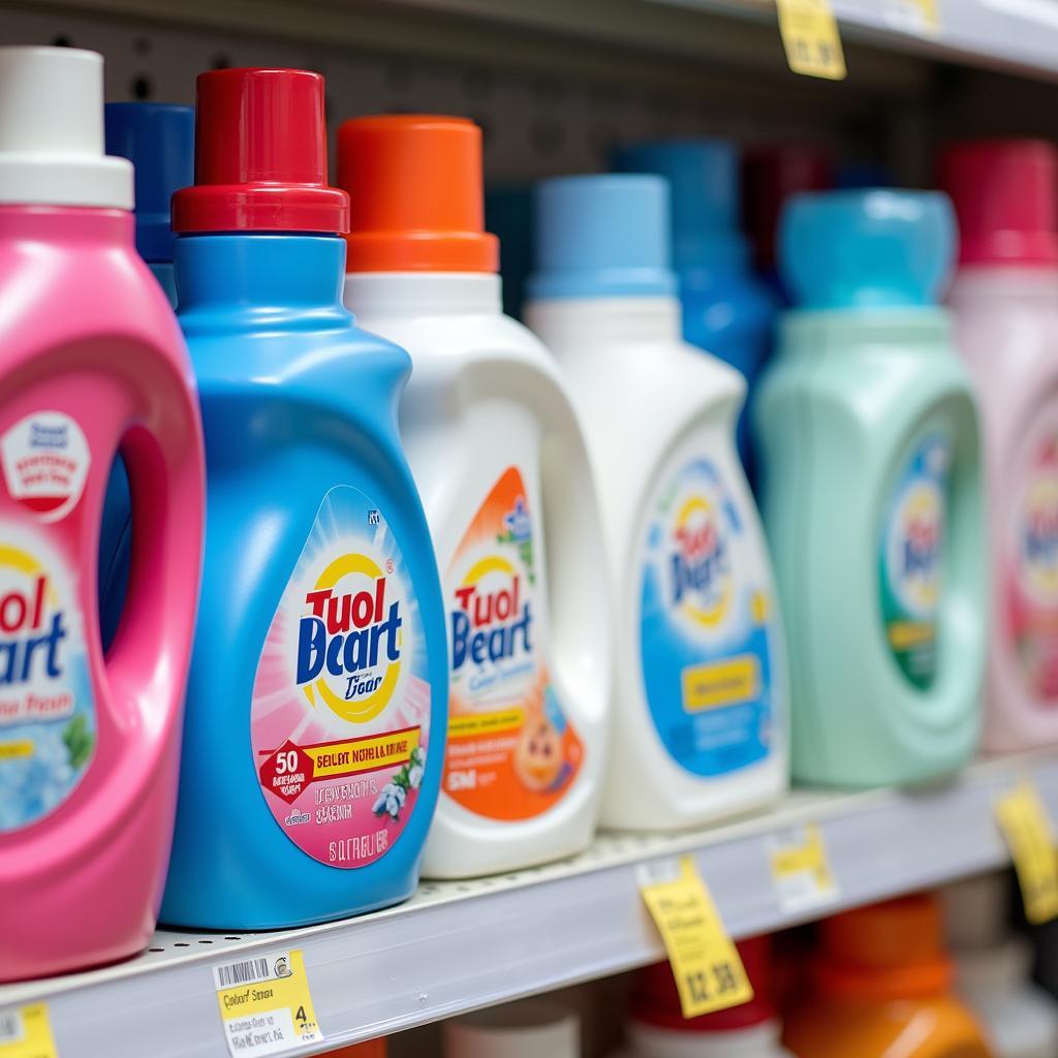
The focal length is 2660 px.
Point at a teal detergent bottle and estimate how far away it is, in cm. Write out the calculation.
Position in the image: (874, 495)
Opposite edges: (862, 194), (887, 779)
Apparent span = sqrt((887 - 862)**2 + (779 - 194)**2) = 586 px
Physical span ~ 25.2 cm
Distance from the camera = focal length * physical span / apparent span = 2660 * 25.2 / 586 = 114.4 cm
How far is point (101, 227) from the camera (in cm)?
83.1
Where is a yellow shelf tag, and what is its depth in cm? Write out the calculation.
Position in the image: (694, 938)
Opposite edges: (662, 865), (723, 1008)
Apparent span = sqrt((723 - 662)**2 + (1008 - 865)**2) = 155 px
Physical span ~ 6.1 cm
Distance from the camera = focal length * physical span / apparent span = 2660 * 6.1 / 155 = 104.7 cm
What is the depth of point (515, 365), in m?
0.971
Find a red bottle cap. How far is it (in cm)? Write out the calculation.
Position in the image: (259, 156)
Opposite edges: (255, 69), (263, 229)
Apparent span = sqrt((263 - 255)**2 + (229 - 69)**2) = 160 px
Physical span ~ 5.4 cm
Distance from the camera = focal length * physical span / apparent span = 2660 * 5.4 / 160 = 89.8 cm
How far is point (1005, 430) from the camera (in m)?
1.208
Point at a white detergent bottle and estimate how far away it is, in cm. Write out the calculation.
Position in the image: (487, 501)
Opposite edges: (412, 116), (556, 856)
Apparent span = sqrt((556 - 412)**2 + (856 - 116)**2) = 754 px
Physical span ~ 27.7 cm
Distance from the camera = focal length * physical span / apparent span = 2660 * 27.7 / 754 = 97.7 cm
